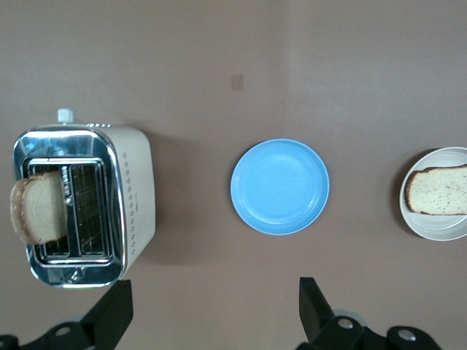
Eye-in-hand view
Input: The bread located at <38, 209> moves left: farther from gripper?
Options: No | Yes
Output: Yes
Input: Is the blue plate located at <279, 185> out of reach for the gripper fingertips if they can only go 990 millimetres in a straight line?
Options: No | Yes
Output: No
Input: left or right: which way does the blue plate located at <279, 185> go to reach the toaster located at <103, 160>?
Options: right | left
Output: left
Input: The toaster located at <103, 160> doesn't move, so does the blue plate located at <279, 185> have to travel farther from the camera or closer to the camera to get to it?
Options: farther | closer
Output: closer
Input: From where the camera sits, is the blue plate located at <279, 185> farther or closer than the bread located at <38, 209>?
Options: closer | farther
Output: farther
